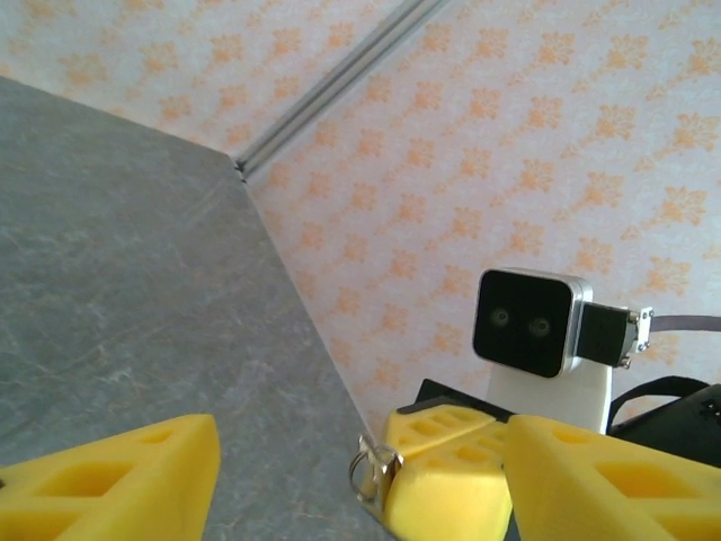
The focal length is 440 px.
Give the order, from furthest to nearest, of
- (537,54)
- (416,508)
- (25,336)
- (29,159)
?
(537,54) > (29,159) > (25,336) > (416,508)

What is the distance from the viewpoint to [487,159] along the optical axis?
2.260 ft

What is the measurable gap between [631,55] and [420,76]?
0.30 m

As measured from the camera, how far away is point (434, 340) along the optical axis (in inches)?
28.38

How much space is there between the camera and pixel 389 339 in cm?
75.7

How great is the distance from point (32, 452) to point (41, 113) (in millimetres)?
387

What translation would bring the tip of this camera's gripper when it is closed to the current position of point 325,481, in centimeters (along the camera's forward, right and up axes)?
(44.9, -3.8, -22.4)

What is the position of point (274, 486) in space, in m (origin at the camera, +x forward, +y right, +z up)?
(0.477, -0.087, -0.233)

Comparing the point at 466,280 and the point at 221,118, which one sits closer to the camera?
the point at 466,280

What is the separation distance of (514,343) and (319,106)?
27.87 inches

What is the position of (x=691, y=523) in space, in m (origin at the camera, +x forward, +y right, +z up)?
(0.058, 0.044, -0.033)

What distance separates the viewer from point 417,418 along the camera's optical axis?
156 mm

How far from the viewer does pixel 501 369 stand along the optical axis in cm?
20.1

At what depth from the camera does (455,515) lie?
4.73 inches

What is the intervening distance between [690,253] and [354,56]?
591 mm

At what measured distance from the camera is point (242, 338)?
569 millimetres

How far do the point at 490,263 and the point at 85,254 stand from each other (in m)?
0.54

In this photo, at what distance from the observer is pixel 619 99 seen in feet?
2.00

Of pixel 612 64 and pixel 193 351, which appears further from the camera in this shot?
pixel 612 64

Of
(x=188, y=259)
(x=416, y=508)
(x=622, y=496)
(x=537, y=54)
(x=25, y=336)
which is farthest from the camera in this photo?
(x=537, y=54)

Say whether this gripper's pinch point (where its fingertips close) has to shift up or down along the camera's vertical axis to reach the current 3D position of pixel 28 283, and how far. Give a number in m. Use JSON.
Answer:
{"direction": "up", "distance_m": 0.024}

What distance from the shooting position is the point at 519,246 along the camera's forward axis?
0.67 metres

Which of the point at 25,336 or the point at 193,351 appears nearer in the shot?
the point at 25,336

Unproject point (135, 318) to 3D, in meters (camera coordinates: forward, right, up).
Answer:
(0.455, -0.226, -0.048)

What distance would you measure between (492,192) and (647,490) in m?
0.66

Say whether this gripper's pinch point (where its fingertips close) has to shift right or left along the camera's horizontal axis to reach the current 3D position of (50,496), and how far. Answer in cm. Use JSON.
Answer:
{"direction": "left", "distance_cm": 4.4}

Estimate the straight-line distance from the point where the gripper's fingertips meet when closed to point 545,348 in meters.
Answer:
0.12
